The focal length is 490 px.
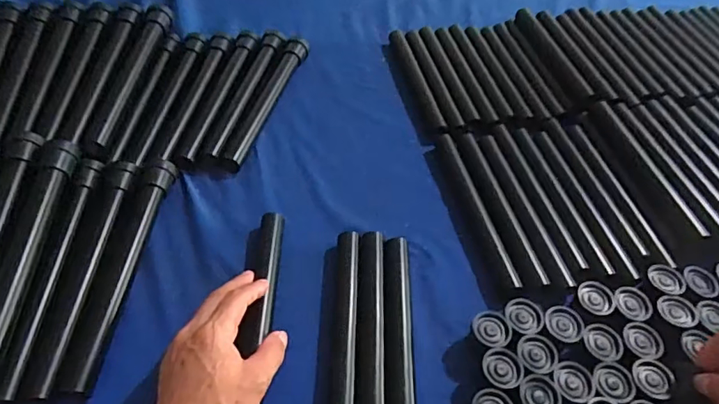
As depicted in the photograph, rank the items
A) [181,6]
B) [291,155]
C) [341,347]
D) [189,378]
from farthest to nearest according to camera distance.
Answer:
[181,6], [291,155], [341,347], [189,378]

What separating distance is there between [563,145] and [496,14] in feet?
1.05

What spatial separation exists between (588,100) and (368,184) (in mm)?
325

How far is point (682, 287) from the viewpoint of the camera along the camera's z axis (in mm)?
488

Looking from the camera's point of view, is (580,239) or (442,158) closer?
(580,239)

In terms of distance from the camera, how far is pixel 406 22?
0.80 meters

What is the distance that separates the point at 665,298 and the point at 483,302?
0.18 metres

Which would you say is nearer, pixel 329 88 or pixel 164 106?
pixel 164 106

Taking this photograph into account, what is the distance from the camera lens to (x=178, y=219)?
0.51m

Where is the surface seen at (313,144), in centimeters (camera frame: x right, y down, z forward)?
(-5.7, -7.1, 60.5)

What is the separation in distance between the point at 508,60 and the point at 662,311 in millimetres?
404

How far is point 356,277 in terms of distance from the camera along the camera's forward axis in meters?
0.48

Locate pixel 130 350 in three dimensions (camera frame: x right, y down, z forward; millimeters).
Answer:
(-199, 129, 424)

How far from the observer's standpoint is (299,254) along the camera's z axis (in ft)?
1.68

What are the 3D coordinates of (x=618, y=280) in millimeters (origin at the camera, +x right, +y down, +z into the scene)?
(266, 80, 501)

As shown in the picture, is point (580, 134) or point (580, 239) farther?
point (580, 134)

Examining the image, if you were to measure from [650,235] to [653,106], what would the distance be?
0.679 feet

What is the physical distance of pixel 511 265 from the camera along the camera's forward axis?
1.649ft

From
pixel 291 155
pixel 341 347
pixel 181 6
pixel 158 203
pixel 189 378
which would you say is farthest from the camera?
pixel 181 6

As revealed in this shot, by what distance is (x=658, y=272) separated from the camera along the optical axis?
50.0 centimetres

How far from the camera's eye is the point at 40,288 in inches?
16.87

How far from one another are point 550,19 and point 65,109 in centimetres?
68.2

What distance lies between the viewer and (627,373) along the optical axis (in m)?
0.43
